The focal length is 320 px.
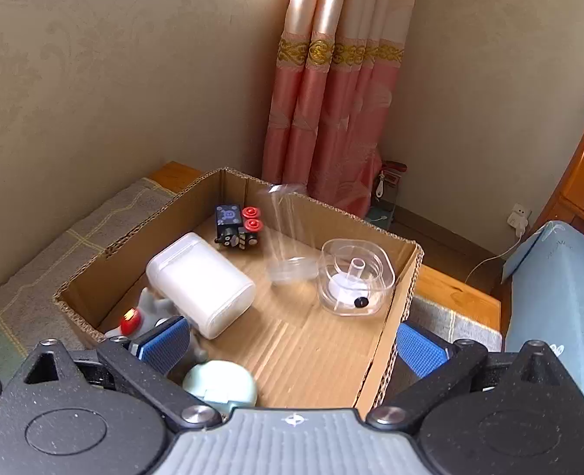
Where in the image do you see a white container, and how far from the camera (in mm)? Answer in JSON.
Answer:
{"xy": [200, 283], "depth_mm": 263}

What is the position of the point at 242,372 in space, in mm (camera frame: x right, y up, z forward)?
(-39, -106, 236)

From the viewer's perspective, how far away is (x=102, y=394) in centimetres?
5.5

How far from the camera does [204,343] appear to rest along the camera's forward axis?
0.873ft

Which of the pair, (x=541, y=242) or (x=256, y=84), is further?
(x=541, y=242)

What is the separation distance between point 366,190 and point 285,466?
1076 mm

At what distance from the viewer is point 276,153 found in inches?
28.24

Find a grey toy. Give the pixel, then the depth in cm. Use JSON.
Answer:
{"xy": [145, 313], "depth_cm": 20.3}

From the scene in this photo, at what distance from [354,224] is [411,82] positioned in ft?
3.294

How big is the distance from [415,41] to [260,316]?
1153mm

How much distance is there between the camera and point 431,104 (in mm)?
1077

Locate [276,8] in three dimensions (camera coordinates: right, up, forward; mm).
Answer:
(-34, 483, 554)

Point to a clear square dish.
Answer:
(354, 276)

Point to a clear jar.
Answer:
[290,235]

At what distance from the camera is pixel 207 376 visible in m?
0.224

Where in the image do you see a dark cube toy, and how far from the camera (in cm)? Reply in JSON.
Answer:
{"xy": [237, 226], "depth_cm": 35.0}

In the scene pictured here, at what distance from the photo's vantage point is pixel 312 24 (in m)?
0.521

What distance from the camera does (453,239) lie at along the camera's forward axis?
1300mm

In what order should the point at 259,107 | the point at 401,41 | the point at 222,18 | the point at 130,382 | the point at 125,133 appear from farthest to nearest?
1. the point at 401,41
2. the point at 259,107
3. the point at 222,18
4. the point at 125,133
5. the point at 130,382

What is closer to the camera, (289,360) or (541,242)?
(289,360)

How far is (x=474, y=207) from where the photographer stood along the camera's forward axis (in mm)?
1203

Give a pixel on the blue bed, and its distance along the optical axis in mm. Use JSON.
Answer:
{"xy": [565, 317], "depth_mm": 563}

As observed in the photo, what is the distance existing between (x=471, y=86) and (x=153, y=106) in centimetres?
108.1
